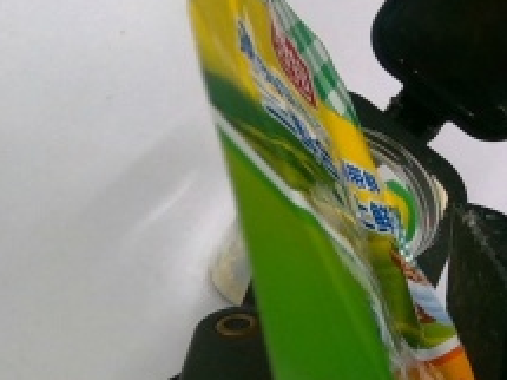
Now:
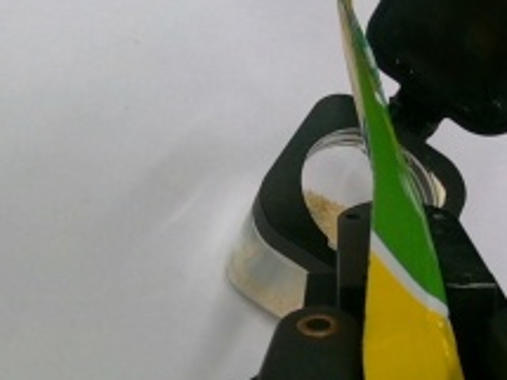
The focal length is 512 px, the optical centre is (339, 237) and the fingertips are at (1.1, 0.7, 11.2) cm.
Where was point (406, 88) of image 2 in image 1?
[409, 88]
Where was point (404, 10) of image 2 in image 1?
[412, 8]
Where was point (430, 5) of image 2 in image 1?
[440, 3]
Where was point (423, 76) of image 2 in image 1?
[427, 77]
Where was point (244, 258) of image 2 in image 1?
[230, 259]
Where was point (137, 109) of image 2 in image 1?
[121, 100]
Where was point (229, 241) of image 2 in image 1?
[215, 241]
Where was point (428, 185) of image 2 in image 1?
[429, 189]
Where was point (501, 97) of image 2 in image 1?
[506, 102]
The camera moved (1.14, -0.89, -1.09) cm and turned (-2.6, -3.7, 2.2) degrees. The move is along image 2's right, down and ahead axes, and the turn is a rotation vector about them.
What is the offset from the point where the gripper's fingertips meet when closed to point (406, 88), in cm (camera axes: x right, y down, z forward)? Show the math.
Same point in image 1: (409, 88)
Lens distortion: small
Without the rotation = (409, 88) rotated by (2.6, 3.7, -2.2) degrees = (438, 57)
Parallax in x = 438 − 406 = 32 px
Pixels from centre = 438 − 339 = 99 px
Depth = (focal length × move right − pixels from centre × move ahead) ÷ parallax = (512 × 1.14 − 99 × (-1.09)) ÷ 32 = (583.68 − (-107.91)) ÷ 32 = 691.59 ÷ 32 = 21.6 cm
Right of the camera = (x − centre x) × depth ÷ focal length = (406 − 339) × 21.6 ÷ 512 = 2.8 cm
Down from the camera = (y − centre y) × depth ÷ focal length = (88 − 237) × 21.6 ÷ 512 = -6.3 cm
From the fingertips = (right, down, depth) − fingertips = (2.8, -6.3, 21.6) − (1.1, 0.7, 11.2) = (1.7, -7.0, 10.4) cm
Between the fingers? no
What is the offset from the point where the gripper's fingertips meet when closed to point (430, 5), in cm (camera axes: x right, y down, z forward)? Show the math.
Same point in image 1: (440, 3)
Lens distortion: small
Without the rotation = (440, 3) rotated by (2.6, 3.7, -2.2) degrees = (468, -34)
Parallax in y = -34 − 5 = -39 px
Pixels from centre = -34 − 237 = -271 px
Depth = (focal length × move down − pixels from centre × move ahead) ÷ parallax = (512 × (-0.89) − (-271) × (-1.09)) ÷ (-39) = (-455.68 − 295.39) ÷ (-39) = -751.07 ÷ (-39) = 19.3 cm
Right of the camera = (x − centre x) × depth ÷ focal length = (430 − 339) × 19.3 ÷ 512 = 3.4 cm
Down from the camera = (y − centre y) × depth ÷ focal length = (5 − 237) × 19.3 ÷ 512 = -8.7 cm
From the fingertips = (right, down, depth) − fingertips = (3.4, -8.7, 19.3) − (1.1, 0.7, 11.2) = (2.3, -9.4, 8.1) cm
Between the fingers? no
